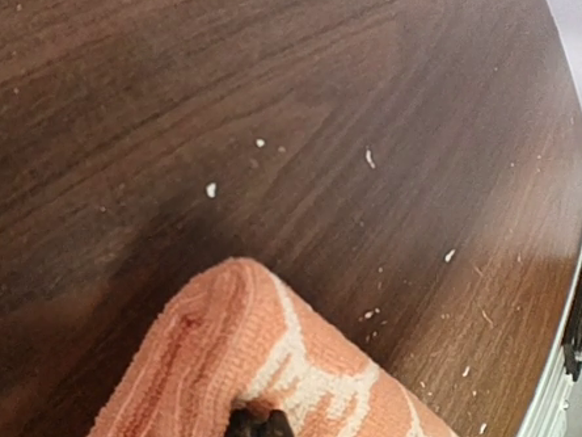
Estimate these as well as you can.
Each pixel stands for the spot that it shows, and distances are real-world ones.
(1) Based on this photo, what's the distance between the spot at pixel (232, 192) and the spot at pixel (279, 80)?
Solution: It comes to 3.9 cm.
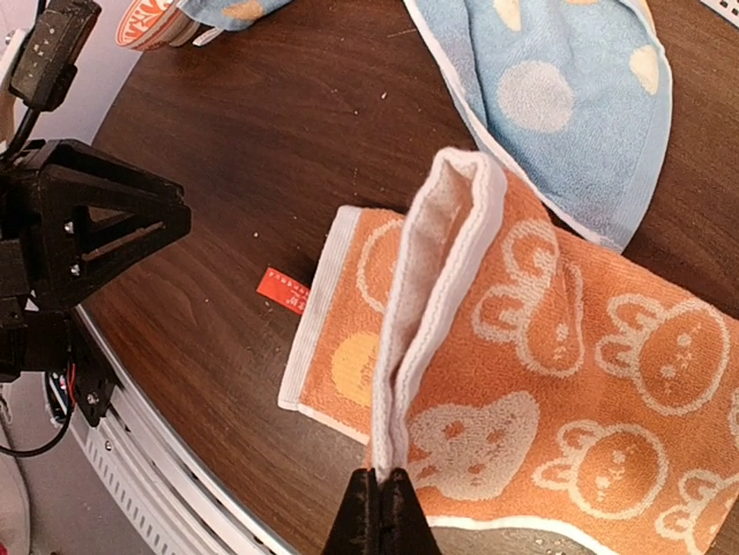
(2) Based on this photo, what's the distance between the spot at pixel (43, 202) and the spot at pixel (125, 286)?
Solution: It comes to 21.1 cm.
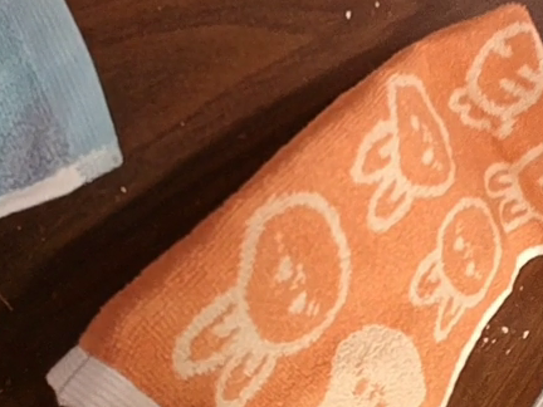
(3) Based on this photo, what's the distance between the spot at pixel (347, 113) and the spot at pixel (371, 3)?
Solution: It comes to 7.6 cm.
